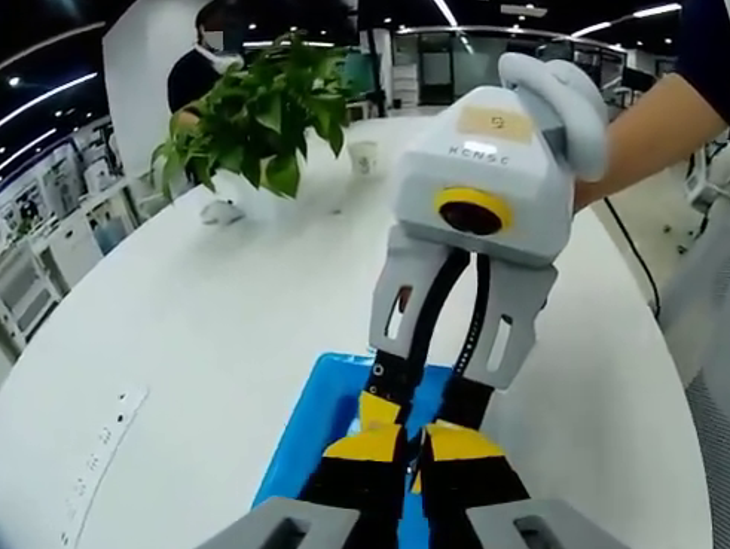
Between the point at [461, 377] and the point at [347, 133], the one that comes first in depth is the point at [461, 377].
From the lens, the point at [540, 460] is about 18 centimetres away.
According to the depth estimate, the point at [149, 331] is 38 centimetres from the camera.
